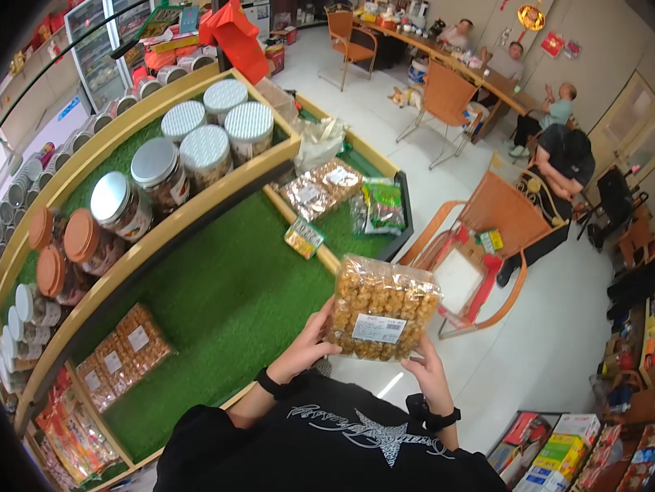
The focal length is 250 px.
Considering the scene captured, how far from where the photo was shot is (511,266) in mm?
1504

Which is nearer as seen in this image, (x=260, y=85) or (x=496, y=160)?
(x=496, y=160)

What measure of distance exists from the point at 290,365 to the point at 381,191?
0.790 meters

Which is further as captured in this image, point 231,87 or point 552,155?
point 552,155

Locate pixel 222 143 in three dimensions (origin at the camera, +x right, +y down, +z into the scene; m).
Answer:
(-0.195, -0.183, 0.403)

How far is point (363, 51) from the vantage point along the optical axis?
2023mm

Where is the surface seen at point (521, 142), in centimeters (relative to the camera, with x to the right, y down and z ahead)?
(218.5, -118.5, 204.1)

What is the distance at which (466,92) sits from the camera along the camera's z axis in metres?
1.261

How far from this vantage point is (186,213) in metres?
0.415

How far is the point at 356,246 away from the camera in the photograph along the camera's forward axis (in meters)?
0.982

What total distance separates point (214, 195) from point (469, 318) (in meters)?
1.070

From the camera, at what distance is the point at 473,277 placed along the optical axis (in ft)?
3.666

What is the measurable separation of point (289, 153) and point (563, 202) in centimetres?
205.5

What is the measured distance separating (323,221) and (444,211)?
1.729 feet

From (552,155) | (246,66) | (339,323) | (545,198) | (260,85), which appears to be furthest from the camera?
(552,155)

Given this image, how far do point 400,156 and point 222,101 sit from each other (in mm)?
1879

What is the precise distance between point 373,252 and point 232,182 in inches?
25.54

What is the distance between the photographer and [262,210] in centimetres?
88.2

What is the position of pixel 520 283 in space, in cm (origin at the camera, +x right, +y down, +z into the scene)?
(87.9, 17.8, 89.3)

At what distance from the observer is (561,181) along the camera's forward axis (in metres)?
1.185

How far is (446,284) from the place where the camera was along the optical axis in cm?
110.7

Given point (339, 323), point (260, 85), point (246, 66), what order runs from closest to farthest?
1. point (339, 323)
2. point (246, 66)
3. point (260, 85)

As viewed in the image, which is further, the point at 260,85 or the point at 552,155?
the point at 552,155
